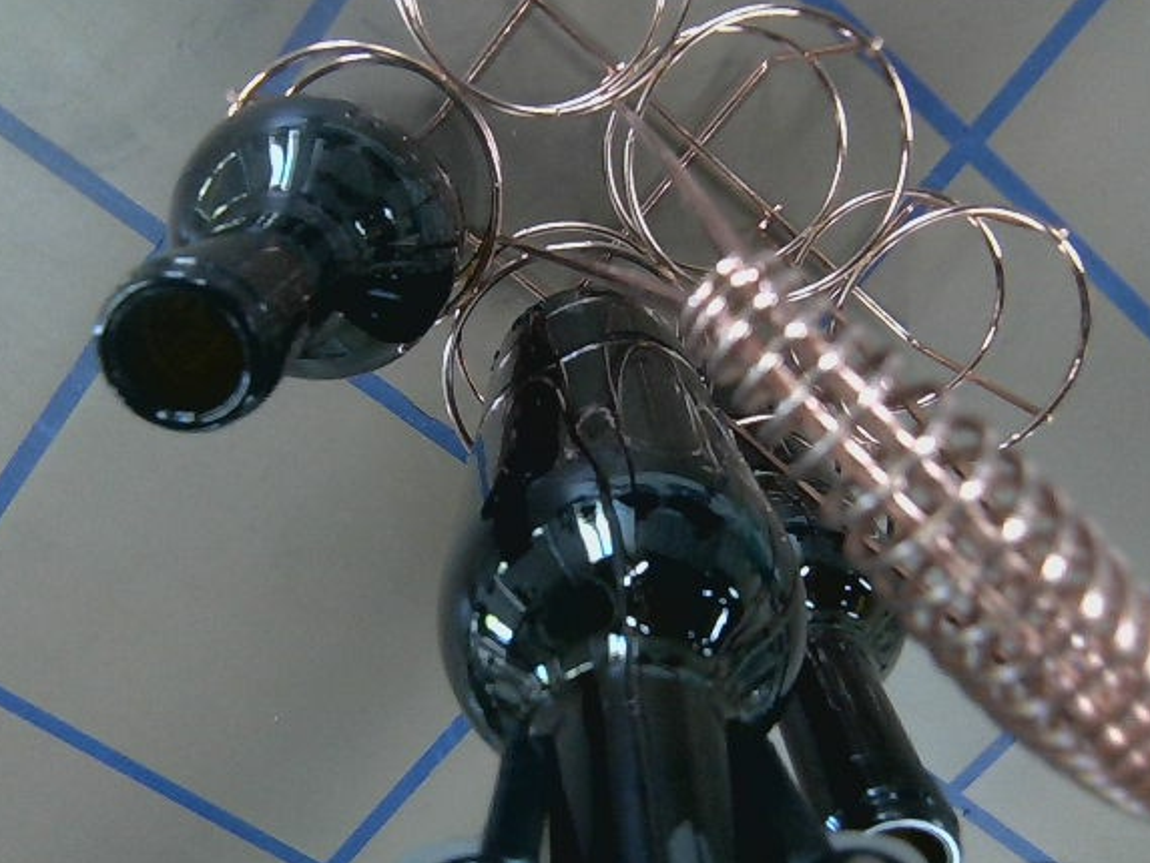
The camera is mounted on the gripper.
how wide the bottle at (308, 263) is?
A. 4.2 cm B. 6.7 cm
B.
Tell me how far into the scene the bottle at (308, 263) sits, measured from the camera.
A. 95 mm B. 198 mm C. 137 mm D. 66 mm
B.
